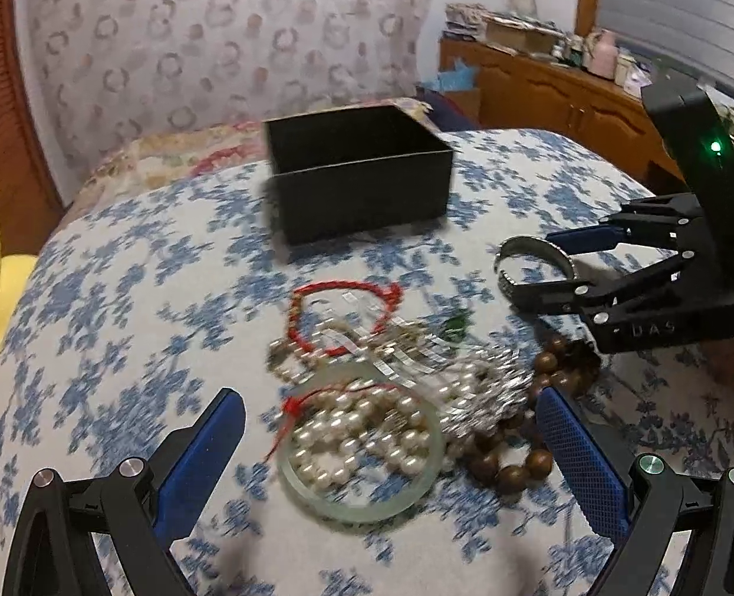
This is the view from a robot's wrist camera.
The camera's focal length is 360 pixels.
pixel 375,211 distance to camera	25.1 cm
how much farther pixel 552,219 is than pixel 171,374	9.7 cm
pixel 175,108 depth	159.5 cm
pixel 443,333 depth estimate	19.3 cm
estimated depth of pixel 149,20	118.6 cm
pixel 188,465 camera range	7.4 cm
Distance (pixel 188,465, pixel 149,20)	212.6 cm
